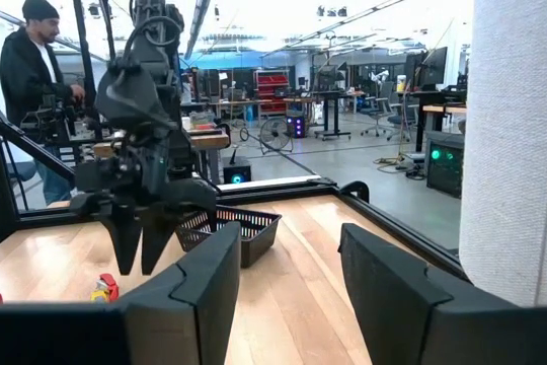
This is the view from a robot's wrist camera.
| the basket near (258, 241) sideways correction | left: 0.019 meters |
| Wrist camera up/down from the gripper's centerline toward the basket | down |
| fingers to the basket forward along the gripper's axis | 0.351 meters |
